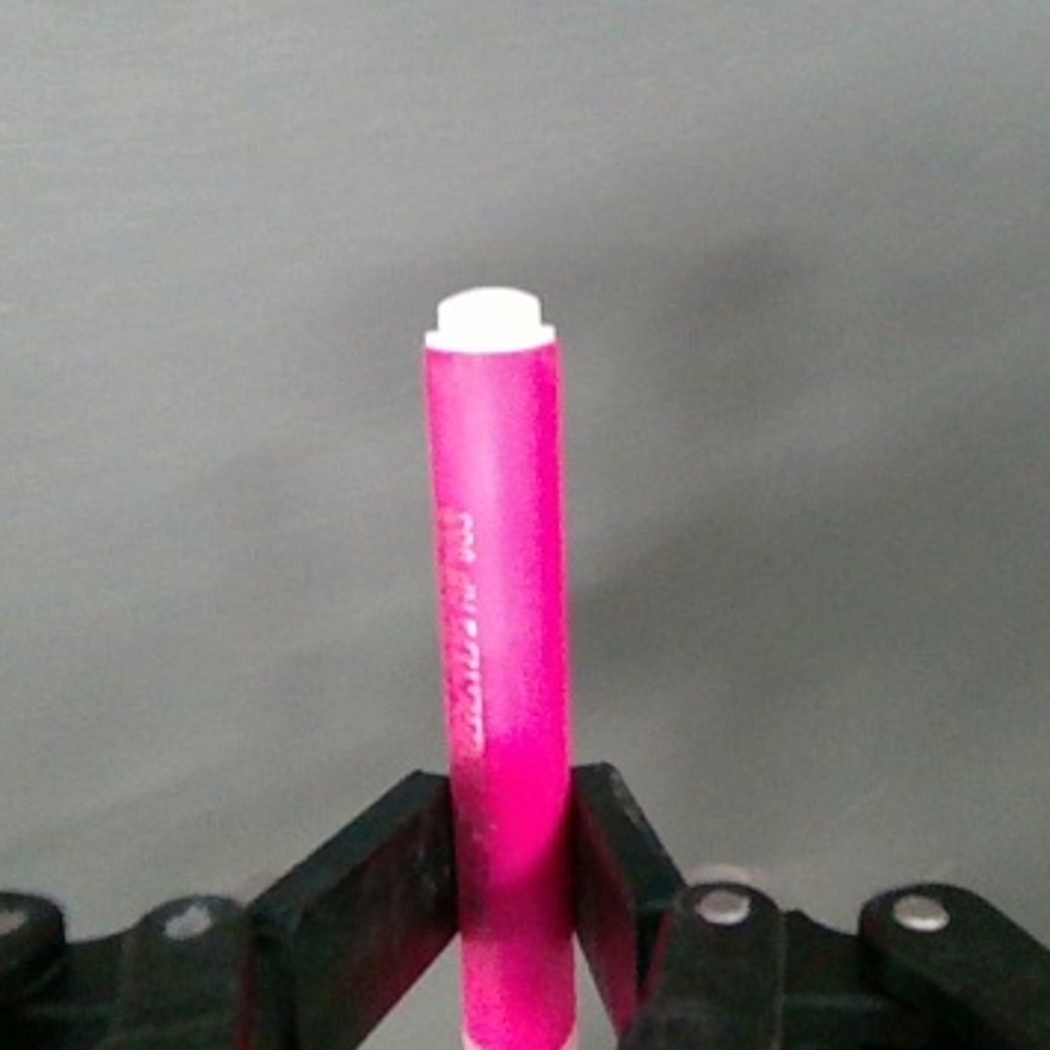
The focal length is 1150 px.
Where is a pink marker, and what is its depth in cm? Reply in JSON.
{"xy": [501, 604], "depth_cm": 13.3}
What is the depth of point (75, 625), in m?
0.228
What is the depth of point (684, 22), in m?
0.211
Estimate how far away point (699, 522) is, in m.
0.235
